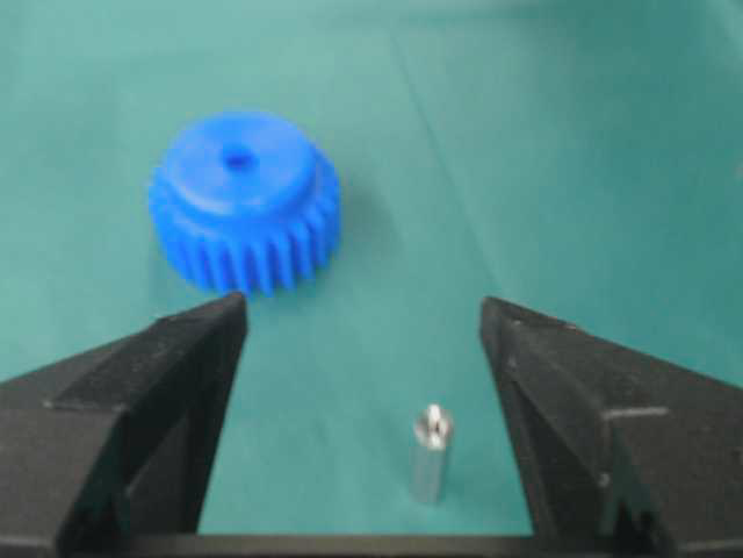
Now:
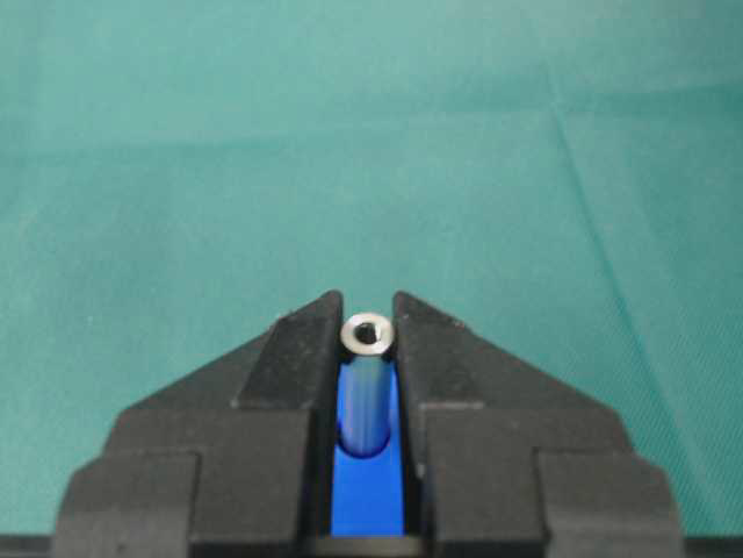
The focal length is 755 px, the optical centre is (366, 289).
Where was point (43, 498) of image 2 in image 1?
[40, 248]
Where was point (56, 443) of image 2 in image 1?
[47, 220]
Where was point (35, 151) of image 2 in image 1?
[21, 64]
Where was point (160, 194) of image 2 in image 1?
[112, 84]
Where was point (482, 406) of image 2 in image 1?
on the gripper
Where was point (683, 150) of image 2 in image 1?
[477, 41]
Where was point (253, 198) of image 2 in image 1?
[178, 83]
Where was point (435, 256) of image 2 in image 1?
[303, 108]
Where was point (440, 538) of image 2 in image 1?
on the gripper
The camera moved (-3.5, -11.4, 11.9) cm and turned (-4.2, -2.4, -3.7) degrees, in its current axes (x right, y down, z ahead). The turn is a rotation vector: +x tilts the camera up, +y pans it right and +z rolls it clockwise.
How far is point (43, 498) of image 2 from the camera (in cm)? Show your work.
In image 1: (40, 248)
Lens distortion: small
With the camera's turn undone = (40, 248) rotated by (4.2, 2.4, 3.7) degrees = (80, 174)
Disparity in y = 174 − 498 = -324 px
Pixels from centre = 174 − 289 = -115 px
Depth = (focal length × move down − pixels from centre × move ahead) / disparity = (755 × (-11.4) − (-115) × 11.9) / (-324) = (-8607 − (-1368.5)) / (-324) = -7238.5 / (-324) = 22.3 cm
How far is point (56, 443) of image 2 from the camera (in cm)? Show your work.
In image 1: (47, 220)
Lens distortion: small
With the camera's turn undone = (47, 220) rotated by (4.2, 2.4, 3.7) degrees = (87, 146)
Disparity in y = 146 − 443 = -297 px
Pixels from centre = 146 − 289 = -143 px
Depth = (focal length × move down − pixels from centre × move ahead) / disparity = (755 × (-11.4) − (-143) × 11.9) / (-297) = (-8607 − (-1701.7)) / (-297) = -6905.3 / (-297) = 23.3 cm
